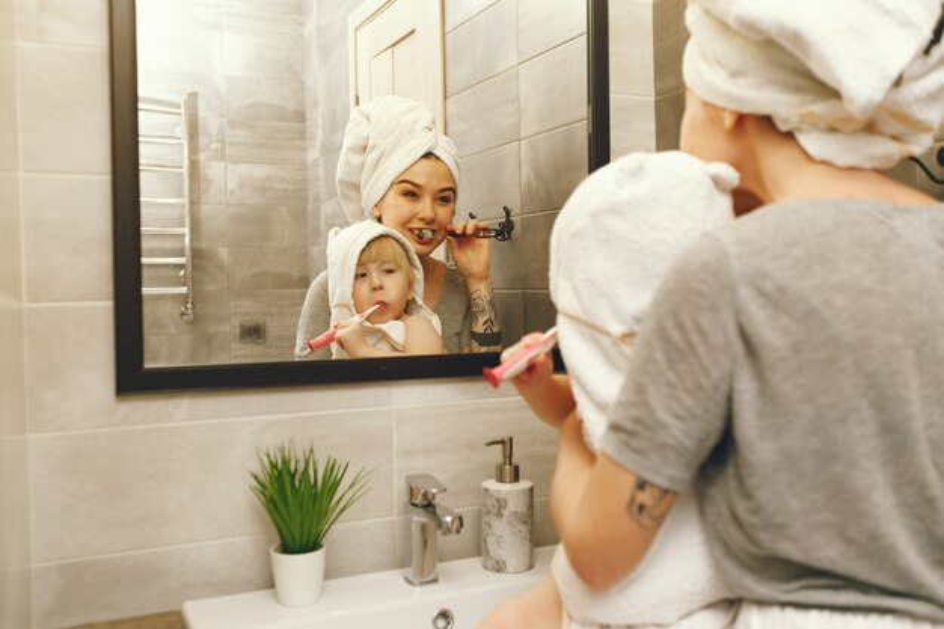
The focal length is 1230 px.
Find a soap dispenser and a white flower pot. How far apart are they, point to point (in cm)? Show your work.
Soap dispenser: at (507, 515), depth ≈ 165.5 cm
White flower pot: at (297, 576), depth ≈ 153.0 cm
Gap in the image plane ≈ 27.1 cm
Depth gap = 165.5 - 153.0 = 12.5 cm
Distance = √(gap in the image plane² + depth gap²) = √(27.1² + 12.5²) = 29.8 cm
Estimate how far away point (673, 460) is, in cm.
110.2
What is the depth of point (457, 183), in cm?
170.3
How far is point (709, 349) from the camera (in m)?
1.087
